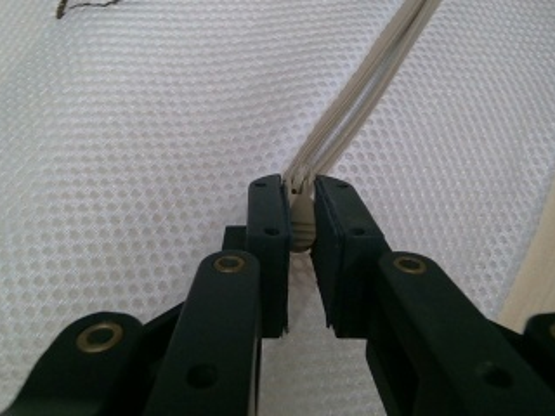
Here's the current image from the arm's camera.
Is distance camera to the zipper at (356,96) smaller than 6 cm? Answer yes or no. Answer: No.
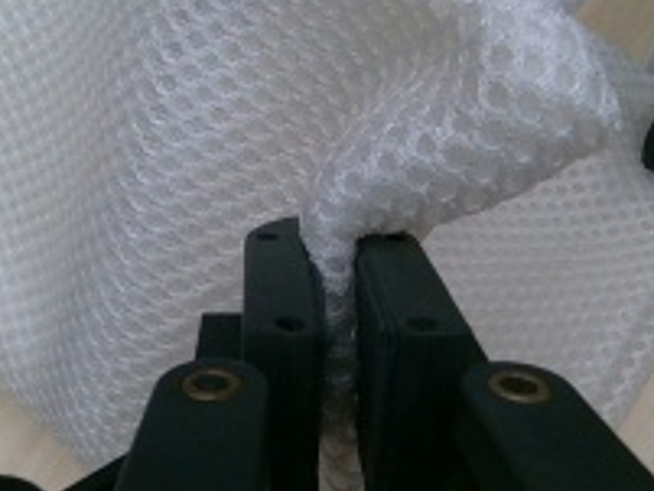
Is distance camera to the bag at (239,118) smaller than 5 cm? Answer yes or no. Answer: No.
